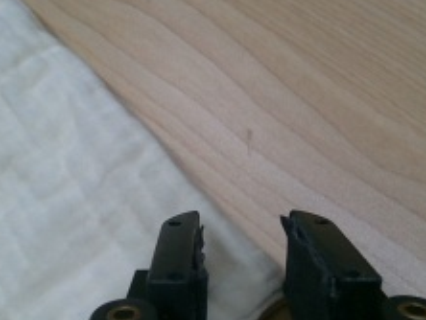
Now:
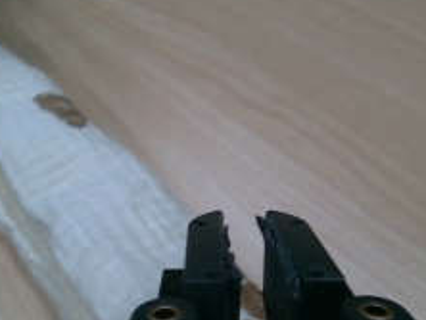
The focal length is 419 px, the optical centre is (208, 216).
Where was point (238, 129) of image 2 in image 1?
[72, 28]
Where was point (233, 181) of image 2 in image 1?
[53, 113]
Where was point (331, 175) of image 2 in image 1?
[200, 90]
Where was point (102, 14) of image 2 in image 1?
out of view
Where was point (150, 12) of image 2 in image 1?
out of view
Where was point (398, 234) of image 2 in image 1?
[290, 180]
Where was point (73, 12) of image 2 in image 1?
out of view
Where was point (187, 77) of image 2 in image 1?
out of view
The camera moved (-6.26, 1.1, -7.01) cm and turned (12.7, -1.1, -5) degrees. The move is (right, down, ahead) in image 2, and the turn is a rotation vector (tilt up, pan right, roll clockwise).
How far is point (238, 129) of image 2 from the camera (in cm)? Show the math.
In image 1: (72, 28)
Lens distortion: small
With the camera's turn undone = (72, 28) rotated by (-12.7, 1.1, 5) degrees = (102, 122)
Disparity in x = 102 - 238 = -136 px
Pixels from centre = 102 - 208 = -106 px
Depth = (focal length * move right - pixels from centre * move ahead) / disparity = (419 * (-6.26) - (-106) * (-7.01)) / (-136) = (-2622.94 - 743.06) / (-136) = -3366 / (-136) = 24.8 cm
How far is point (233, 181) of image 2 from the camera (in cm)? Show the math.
In image 1: (53, 113)
Lens distortion: small
With the camera's turn undone = (53, 113) rotated by (-12.7, 1.1, 5) degrees = (72, 196)
Disparity in x = 72 - 233 = -161 px
Pixels from centre = 72 - 208 = -136 px
Depth = (focal length * move right - pixels from centre * move ahead) / disparity = (419 * (-6.26) - (-136) * (-7.01)) / (-161) = (-2622.94 - 953.36) / (-161) = -3576.3 / (-161) = 22.2 cm
